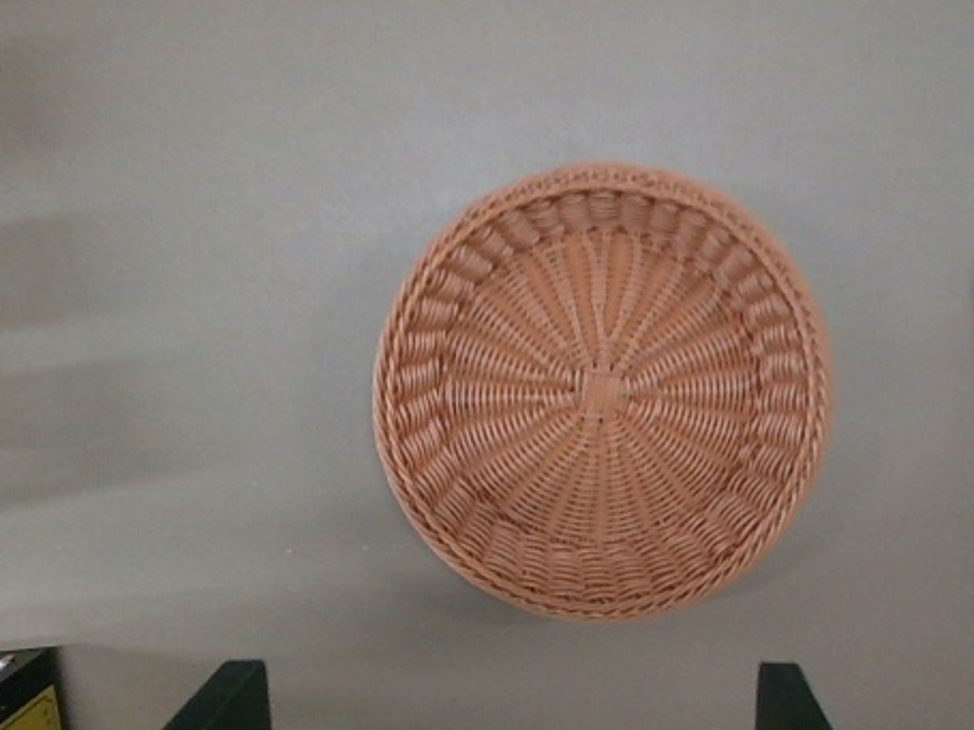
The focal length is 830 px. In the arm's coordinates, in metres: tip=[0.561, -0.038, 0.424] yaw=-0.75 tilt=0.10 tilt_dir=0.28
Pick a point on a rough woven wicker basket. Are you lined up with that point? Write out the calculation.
Rough woven wicker basket: pixel (602, 360)
Where the gripper would land: (530, 436)
Offset right in the image ≈ 0.050 m
Offset up in the image ≈ 0.051 m
Image right, in the arm's axes = (cos(yaw), sin(yaw)) = (cos(-0.75), sin(-0.75)) = (0.732, -0.682)
Image up, in the arm's axes = (-sin(yaw), cos(yaw)) = (0.682, 0.732)
Move = offset right × image right + offset up × image up = 0.050 × (0.732, -0.682) + 0.051 × (0.682, 0.732) = (0.071, 0.003) m
New position = tip + move = (0.561, -0.038) + (0.071, 0.003) = (0.632, -0.035) m
Length of the move = √(0.071² + 0.003²) = 0.071 m
Lined up (within 0.02 m)? 0.071 ≥ 0.02, so no
